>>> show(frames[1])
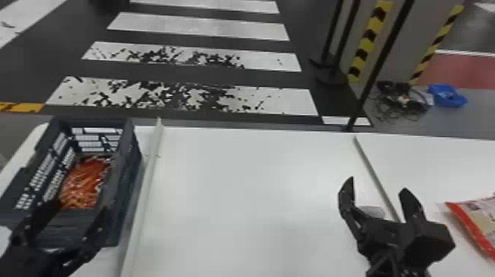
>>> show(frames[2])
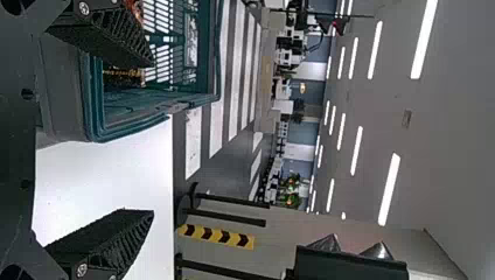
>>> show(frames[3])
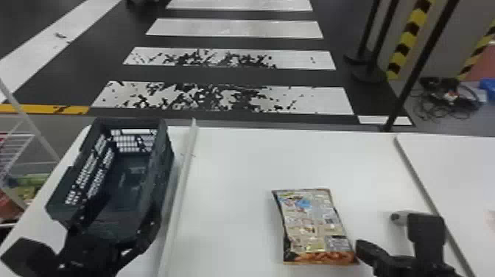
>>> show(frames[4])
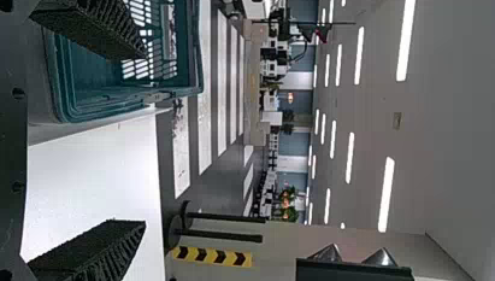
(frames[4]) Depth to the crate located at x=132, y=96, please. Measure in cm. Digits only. 28
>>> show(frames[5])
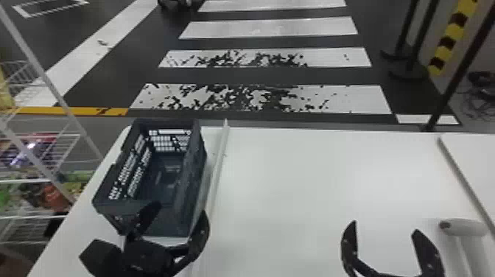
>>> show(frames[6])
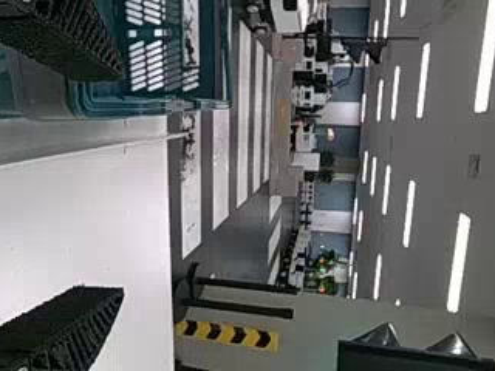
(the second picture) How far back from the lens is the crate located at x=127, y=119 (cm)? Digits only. 23
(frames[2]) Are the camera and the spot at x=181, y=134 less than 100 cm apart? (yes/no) No.
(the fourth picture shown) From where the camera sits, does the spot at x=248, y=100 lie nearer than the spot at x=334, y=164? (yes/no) Yes.
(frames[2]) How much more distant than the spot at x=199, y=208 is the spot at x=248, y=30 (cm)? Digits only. 161
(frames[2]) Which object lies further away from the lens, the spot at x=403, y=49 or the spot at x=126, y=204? spot at x=403, y=49
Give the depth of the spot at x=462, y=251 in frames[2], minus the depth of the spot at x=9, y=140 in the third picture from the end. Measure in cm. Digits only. 216
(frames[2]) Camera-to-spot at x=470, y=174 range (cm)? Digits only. 231
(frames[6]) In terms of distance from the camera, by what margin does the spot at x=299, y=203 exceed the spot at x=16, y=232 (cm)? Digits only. 1180
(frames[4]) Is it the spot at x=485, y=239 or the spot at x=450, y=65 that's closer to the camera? spot at x=485, y=239
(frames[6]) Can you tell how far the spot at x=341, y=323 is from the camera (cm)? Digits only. 265
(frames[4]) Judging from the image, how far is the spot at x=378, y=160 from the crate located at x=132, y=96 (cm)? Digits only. 485
